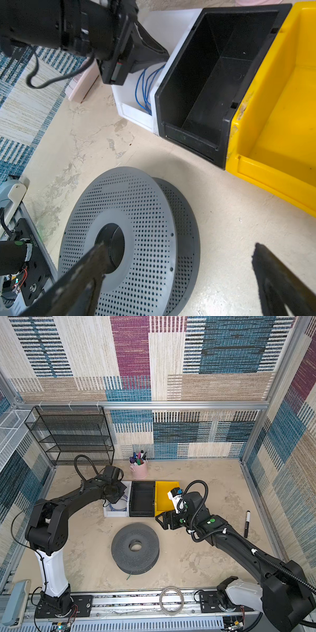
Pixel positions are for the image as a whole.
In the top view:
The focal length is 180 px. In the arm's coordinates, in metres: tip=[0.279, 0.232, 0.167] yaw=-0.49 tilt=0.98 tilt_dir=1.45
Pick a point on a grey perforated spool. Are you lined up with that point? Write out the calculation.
Grey perforated spool: pixel (148, 219)
Going straight down, the gripper lands at: (235, 247)
Error right in the picture ≈ -0.083 m
Error up in the picture ≈ 0.030 m
Picture right, in the arm's axes = (cos(yaw), sin(yaw)) = (cos(-0.49), sin(-0.49)) = (0.882, -0.471)
Picture up, in the arm's axes = (-sin(yaw), cos(yaw)) = (0.471, 0.882)
Move = error right × picture right + error up × picture up = -0.083 × (0.882, -0.471) + 0.030 × (0.471, 0.882) = (-0.059, 0.066) m
Goal = tip + move = (0.279, 0.232) + (-0.059, 0.066) = (0.220, 0.298) m
Distance to move = √((-0.059)² + 0.066²) = 0.089 m
Lined up (within 0.02 m)? 0.089 ≥ 0.02, so no
